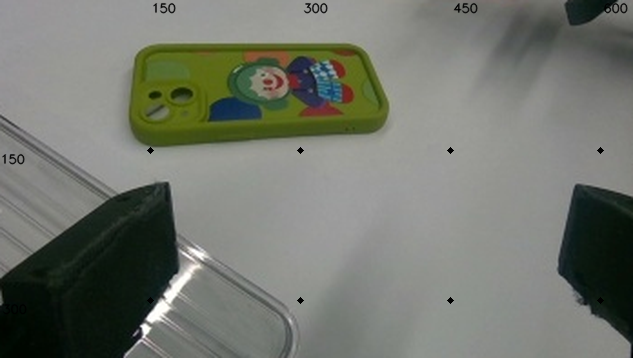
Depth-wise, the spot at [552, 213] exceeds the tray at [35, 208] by 0.041 m.
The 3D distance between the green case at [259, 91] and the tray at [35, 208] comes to 0.127 m.
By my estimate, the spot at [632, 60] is 0.349 m from the camera.
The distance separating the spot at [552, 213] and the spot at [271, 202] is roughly 0.163 m.
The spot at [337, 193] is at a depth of 0.213 m.
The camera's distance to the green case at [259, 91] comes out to 0.238 m.
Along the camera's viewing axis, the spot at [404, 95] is 0.272 m out.
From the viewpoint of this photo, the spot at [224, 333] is 0.164 m away.
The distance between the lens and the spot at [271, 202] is 0.205 m.
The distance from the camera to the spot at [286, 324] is 0.169 m.
